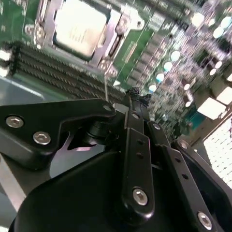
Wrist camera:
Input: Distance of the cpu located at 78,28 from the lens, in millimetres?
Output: 178 mm
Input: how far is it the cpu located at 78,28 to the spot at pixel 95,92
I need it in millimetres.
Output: 73 mm
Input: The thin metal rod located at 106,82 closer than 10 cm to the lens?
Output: no
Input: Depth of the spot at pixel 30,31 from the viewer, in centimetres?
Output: 19.3 cm
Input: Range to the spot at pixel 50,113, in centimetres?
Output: 8.6 cm
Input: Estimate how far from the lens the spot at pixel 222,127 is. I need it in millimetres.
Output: 187 mm
